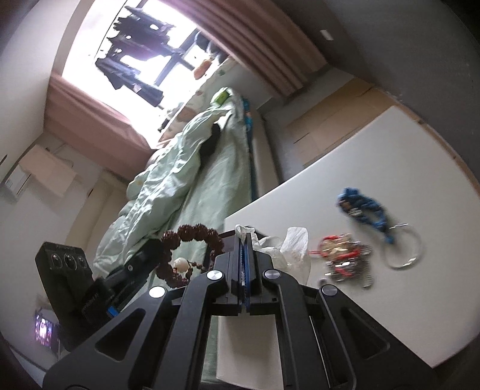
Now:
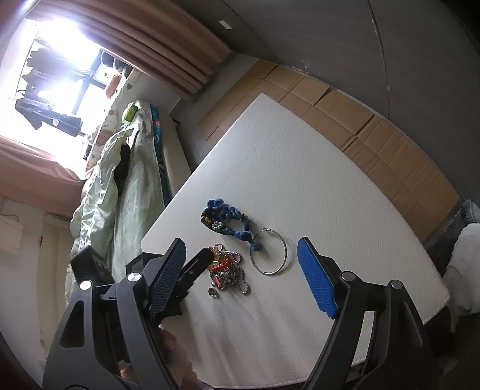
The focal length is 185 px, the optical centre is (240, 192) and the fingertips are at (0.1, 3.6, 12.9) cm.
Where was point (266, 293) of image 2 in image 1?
[390, 288]
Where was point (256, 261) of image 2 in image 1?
[387, 254]
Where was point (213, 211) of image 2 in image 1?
[351, 199]
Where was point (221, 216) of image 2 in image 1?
[357, 205]
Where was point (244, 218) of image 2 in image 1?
[383, 211]
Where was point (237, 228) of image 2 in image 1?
[374, 219]
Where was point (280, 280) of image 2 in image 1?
[405, 276]
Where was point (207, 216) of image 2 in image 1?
[348, 201]
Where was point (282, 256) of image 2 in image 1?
[412, 252]
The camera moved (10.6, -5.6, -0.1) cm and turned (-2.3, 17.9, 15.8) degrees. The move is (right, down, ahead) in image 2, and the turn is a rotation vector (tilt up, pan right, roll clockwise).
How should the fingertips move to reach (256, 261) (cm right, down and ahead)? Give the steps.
Same point in image 1: (387, 254)
Lens distortion: too large to triangulate
Depth ≈ 20.3 cm
Right of the camera ≈ 1.8 cm
Down from the camera ≈ 8.0 cm
From the fingertips = (right, down, depth) - fingertips = (1.8, 8.0, 20.3) - (0.1, 3.6, 12.9) = (1.7, 4.4, 7.4) cm
Between the fingers? no
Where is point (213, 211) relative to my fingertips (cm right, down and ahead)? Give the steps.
Same point in image 1: (351, 199)
Lens distortion: too large to triangulate
Depth ≈ 24.4 cm
Right of the camera ≈ -3.7 cm
Down from the camera ≈ 2.6 cm
From the fingertips = (right, down, depth) - fingertips = (-3.7, 2.6, 24.4) - (0.1, 3.6, 12.9) = (-3.8, -1.0, 11.5) cm
Between the fingers? no
